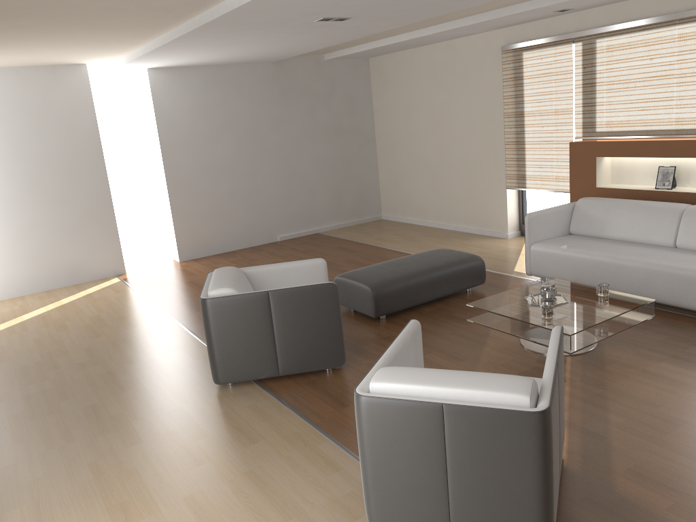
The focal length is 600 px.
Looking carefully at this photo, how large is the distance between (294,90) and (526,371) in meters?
6.02

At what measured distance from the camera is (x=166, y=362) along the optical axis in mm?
4667

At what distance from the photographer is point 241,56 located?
7.22 meters

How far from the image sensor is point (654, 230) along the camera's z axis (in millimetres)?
5216

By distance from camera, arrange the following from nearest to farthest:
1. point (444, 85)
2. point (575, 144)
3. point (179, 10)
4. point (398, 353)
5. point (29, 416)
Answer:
1. point (398, 353)
2. point (29, 416)
3. point (179, 10)
4. point (575, 144)
5. point (444, 85)

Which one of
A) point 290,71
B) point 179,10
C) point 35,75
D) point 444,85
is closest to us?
point 179,10

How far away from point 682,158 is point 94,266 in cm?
669

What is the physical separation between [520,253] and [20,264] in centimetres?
582

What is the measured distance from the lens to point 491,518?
2282 mm

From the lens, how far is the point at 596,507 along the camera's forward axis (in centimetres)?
258

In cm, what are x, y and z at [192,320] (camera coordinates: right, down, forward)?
(-146, 55, 562)

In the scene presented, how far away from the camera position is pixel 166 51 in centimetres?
615

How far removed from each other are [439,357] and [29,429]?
8.92 ft

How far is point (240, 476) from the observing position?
3070 mm

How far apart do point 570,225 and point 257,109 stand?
4.60m

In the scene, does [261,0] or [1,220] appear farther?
[1,220]

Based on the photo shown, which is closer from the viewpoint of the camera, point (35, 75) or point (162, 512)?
point (162, 512)

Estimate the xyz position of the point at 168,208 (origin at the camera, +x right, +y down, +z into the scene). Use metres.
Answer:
(-2.38, -0.70, 8.02)

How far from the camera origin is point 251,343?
4006 mm

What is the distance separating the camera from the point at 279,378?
13.7 ft

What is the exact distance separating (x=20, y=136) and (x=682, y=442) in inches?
278

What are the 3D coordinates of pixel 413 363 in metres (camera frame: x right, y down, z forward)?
(0.33, 0.51, 3.02)

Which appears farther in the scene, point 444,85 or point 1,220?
point 444,85
